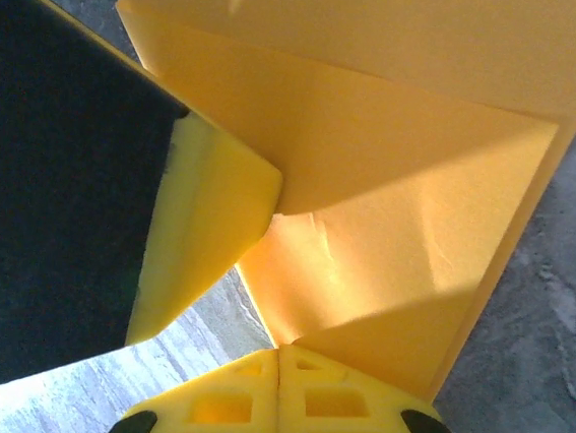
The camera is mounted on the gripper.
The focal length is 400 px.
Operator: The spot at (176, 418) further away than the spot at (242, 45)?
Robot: no
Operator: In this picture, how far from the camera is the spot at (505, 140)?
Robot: 63mm
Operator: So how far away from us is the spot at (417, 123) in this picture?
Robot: 68mm
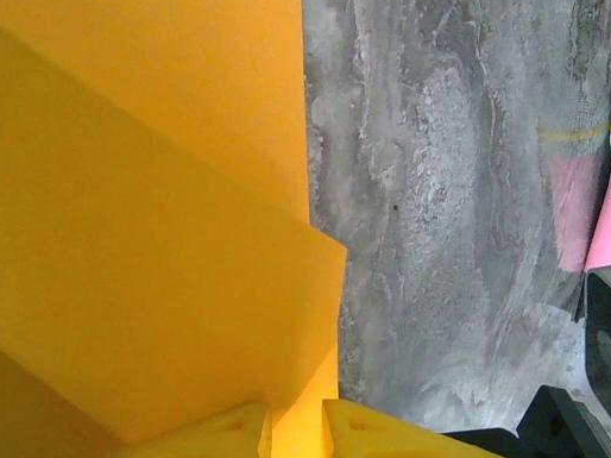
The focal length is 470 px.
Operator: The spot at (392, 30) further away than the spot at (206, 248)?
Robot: yes
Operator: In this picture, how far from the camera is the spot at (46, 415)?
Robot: 60mm
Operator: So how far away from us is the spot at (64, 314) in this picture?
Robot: 59mm
